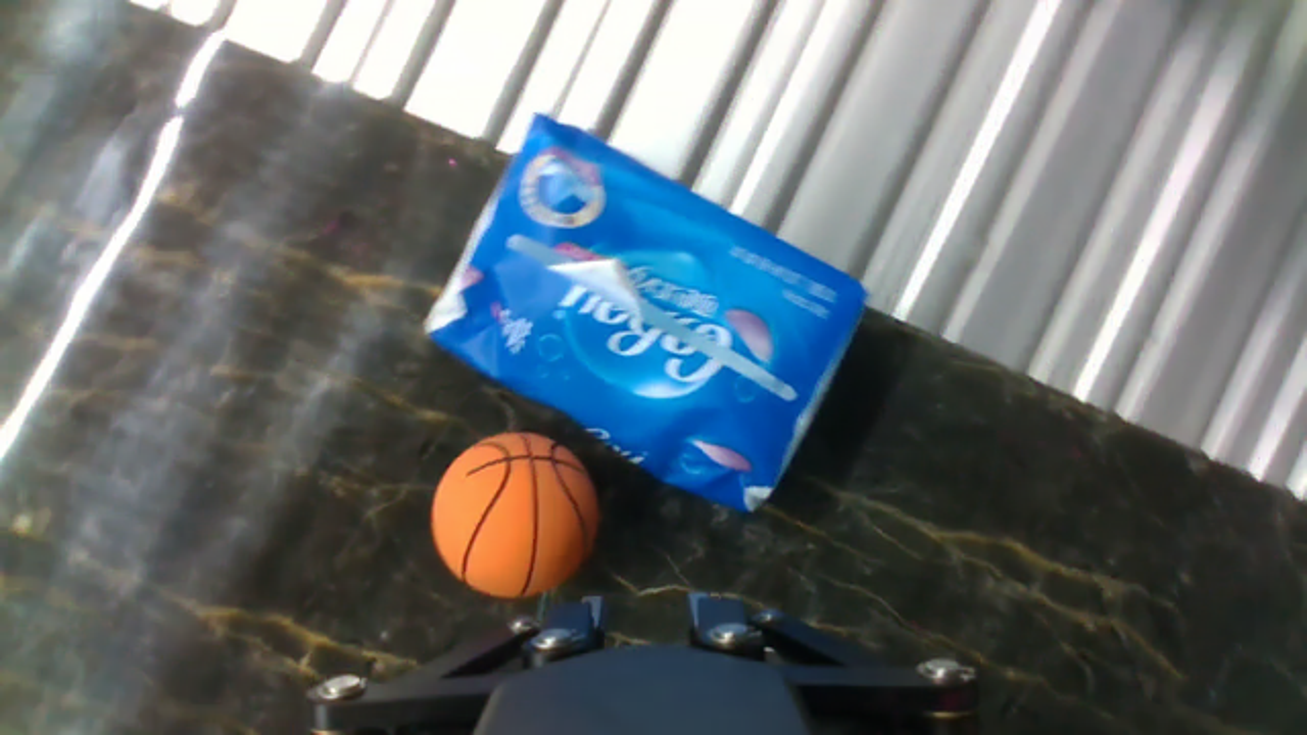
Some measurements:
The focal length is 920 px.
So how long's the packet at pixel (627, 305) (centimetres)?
13.9cm
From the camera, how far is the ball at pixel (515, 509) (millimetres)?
320mm
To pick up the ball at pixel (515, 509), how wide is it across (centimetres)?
5.9cm
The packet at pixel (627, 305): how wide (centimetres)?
9.4cm
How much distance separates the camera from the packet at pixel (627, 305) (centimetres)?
32.4cm
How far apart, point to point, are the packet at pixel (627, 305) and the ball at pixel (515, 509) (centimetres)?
8.1cm
